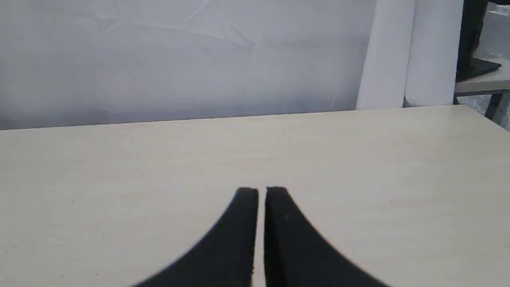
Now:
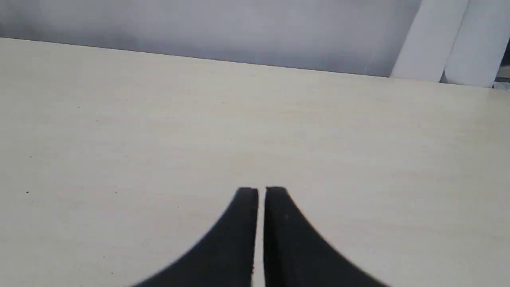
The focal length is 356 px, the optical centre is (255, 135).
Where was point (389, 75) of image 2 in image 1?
[354, 108]
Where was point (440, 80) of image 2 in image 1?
[403, 105]
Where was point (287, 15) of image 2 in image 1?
[249, 69]
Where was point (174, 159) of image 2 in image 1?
[157, 226]
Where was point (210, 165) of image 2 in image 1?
[193, 226]
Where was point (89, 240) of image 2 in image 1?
out of view
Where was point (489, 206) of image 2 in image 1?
[468, 220]
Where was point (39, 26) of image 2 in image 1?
[12, 114]
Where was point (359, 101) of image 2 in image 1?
[331, 137]
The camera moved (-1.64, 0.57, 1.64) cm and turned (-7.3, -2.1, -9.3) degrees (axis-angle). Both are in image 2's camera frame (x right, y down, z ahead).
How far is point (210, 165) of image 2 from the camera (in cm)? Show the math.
Same point in image 1: (193, 226)
Lens distortion: small
Corrected for the turn = (193, 226) rotated by (7.3, 2.1, 9.3) degrees = (198, 169)
Parallax in x = 198 − 210 = -12 px
Pixels from centre = 198 − 255 = -57 px
Depth = (focal length × move right − pixels from centre × move ahead) ÷ parallax = (356 × (-1.64) − (-57) × 1.64) ÷ (-12) = (-583.84 − (-93.48)) ÷ (-12) = -490.36 ÷ (-12) = 40.9 cm
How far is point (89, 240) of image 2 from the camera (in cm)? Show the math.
Same point in image 1: out of view, so can't triangulate
Depth by eye ≈ 31.0 cm
